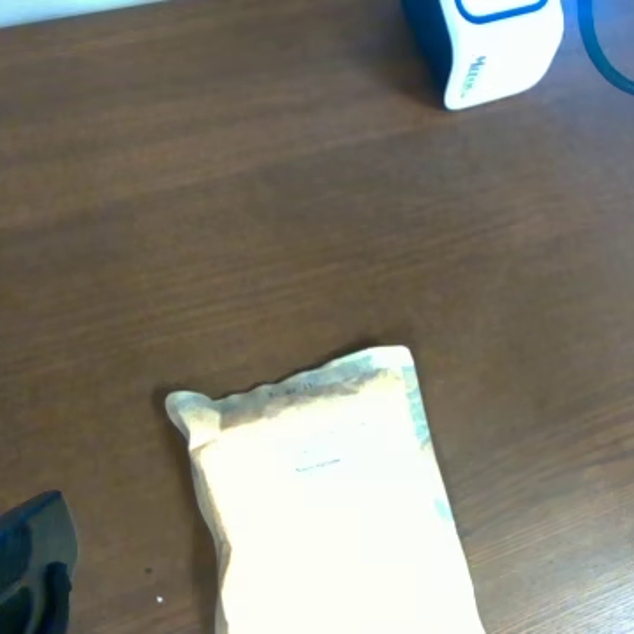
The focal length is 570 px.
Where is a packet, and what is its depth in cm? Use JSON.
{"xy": [317, 478], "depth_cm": 32.6}
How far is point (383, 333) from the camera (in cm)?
37.8
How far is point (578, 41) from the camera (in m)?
0.471
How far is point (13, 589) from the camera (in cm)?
7.9
